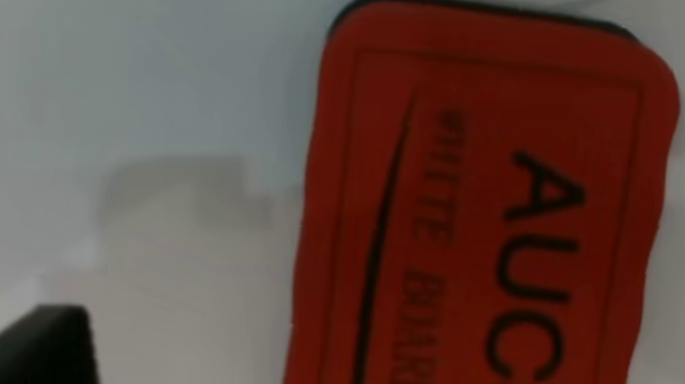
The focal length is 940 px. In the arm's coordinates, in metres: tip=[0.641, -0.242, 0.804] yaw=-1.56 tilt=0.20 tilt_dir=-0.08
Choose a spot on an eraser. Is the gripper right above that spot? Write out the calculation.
Eraser: pixel (471, 256)
Going straight down, the gripper lands at: (431, 237)
Offset right in the image ≈ 0.007 m
Offset up in the image ≈ -0.003 m
Image right, in the arm's axes = (cos(yaw), sin(yaw)) = (cos(-1.56), sin(-1.56)) = (0.011, -1.000)
Image up, in the arm's axes = (-sin(yaw), cos(yaw)) = (1.000, 0.011)
Move = offset right × image right + offset up × image up = 0.007 × (0.011, -1.000) + (-0.003) × (1.000, 0.011) = (-0.003, -0.007) m
Goal = tip + move = (0.641, -0.242) + (-0.003, -0.007) = (0.638, -0.249) m
Distance to move = √((-0.003)² + (-0.007)²) = 0.008 m
Lined up (within 0.02 m)? 0.008 < 0.02, so yes
